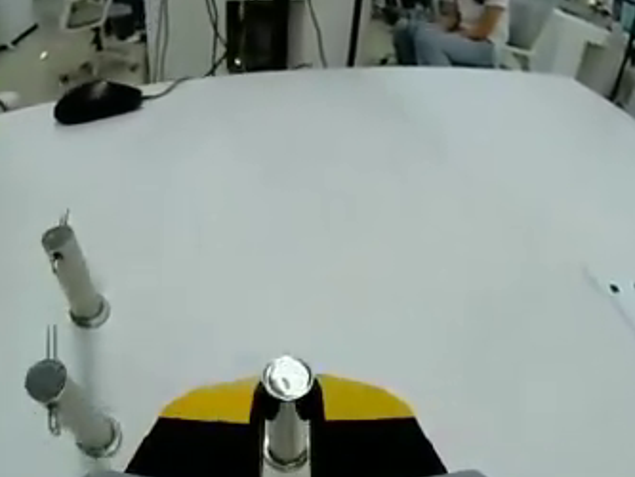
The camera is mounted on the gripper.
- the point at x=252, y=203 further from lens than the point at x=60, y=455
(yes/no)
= yes
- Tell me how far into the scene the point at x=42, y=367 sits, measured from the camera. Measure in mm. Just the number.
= 125
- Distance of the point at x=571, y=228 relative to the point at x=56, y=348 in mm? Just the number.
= 431
